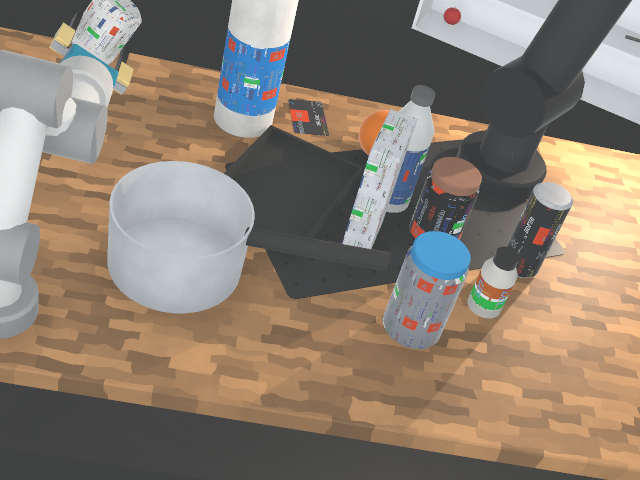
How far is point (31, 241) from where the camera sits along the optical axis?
3.313 feet

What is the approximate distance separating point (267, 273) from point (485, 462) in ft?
3.630

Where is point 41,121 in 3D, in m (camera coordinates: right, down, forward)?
(-0.287, -0.122, 0.988)

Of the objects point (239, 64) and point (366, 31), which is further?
point (366, 31)

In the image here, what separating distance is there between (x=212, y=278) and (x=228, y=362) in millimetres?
99

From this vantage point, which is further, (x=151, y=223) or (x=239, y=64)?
(x=239, y=64)

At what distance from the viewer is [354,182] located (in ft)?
4.483

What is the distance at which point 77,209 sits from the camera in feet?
4.024

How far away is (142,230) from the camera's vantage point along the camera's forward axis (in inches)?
47.93

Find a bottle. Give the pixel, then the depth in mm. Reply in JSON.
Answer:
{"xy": [494, 283], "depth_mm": 1195}

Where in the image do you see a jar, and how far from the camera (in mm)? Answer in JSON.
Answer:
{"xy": [426, 289], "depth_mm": 1096}

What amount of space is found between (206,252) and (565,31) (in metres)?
0.546

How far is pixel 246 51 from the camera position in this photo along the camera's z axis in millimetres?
1309

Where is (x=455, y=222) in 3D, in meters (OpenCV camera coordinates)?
(0.179, -0.023, 1.265)

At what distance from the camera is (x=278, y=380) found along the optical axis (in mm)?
1093

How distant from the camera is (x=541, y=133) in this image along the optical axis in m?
1.380

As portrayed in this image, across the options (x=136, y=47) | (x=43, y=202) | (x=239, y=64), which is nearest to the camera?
(x=43, y=202)

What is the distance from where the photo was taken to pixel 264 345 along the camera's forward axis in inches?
44.35

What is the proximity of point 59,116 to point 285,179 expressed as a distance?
1.355ft
